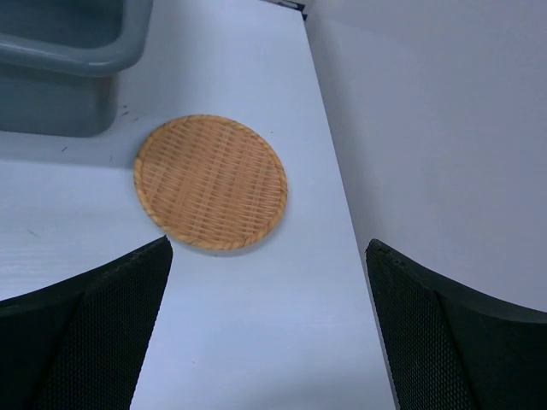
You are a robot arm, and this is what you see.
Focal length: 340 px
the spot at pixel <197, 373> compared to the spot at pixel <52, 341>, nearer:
the spot at pixel <52, 341>
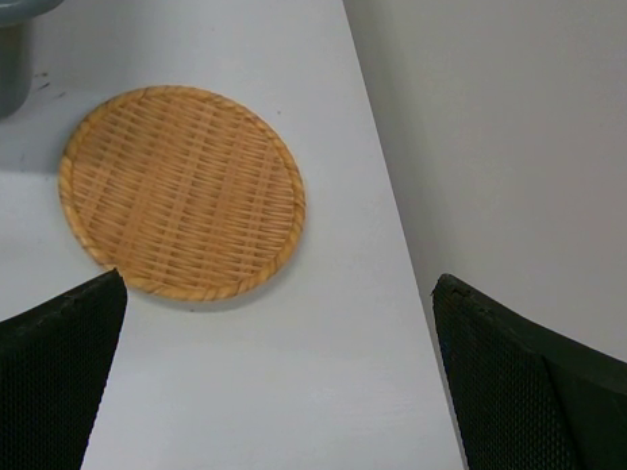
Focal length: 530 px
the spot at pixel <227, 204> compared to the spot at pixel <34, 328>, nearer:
the spot at pixel <34, 328>
